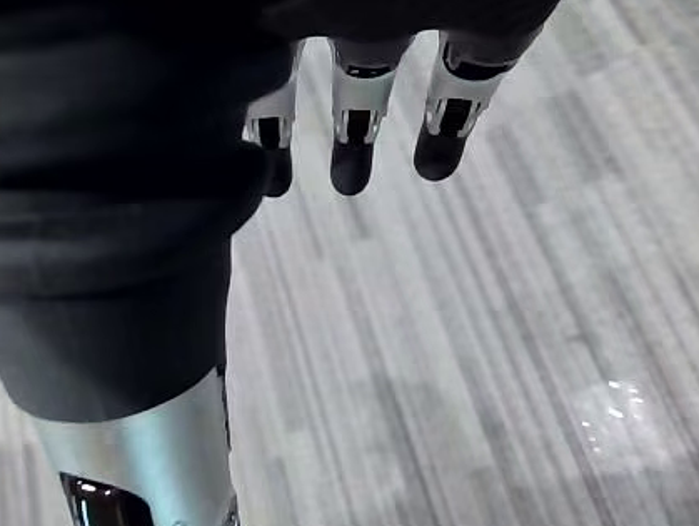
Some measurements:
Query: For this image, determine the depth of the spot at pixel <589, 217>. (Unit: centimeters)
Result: Around 59.4 cm.
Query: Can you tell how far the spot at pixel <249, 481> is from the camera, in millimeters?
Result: Around 682 mm.
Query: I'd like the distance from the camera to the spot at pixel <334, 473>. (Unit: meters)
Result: Around 0.636 m.
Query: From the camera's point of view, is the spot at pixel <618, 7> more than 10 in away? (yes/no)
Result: Yes.
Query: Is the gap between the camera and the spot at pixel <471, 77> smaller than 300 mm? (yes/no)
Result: Yes.
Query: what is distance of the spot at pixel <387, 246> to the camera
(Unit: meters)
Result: Around 0.675 m.
